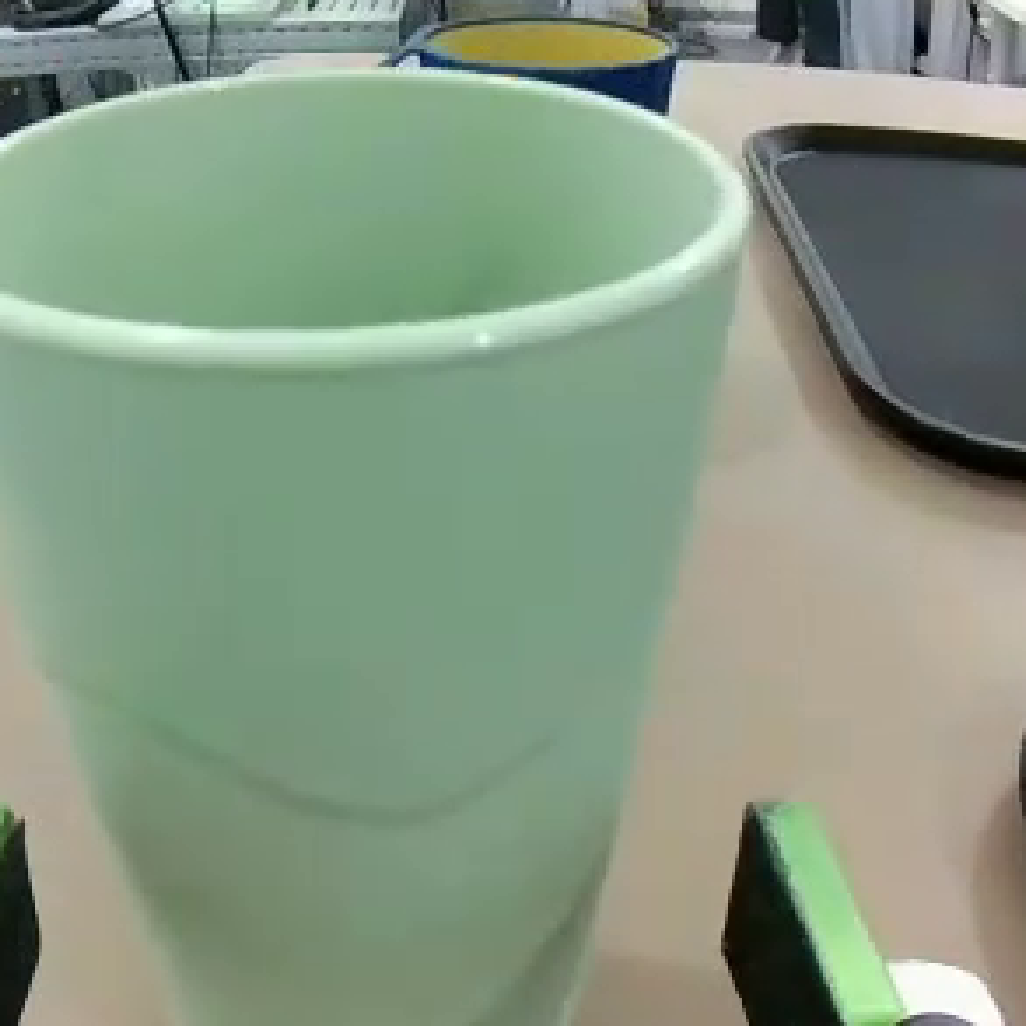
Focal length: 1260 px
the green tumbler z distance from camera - 94 millimetres
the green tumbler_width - 70 millimetres
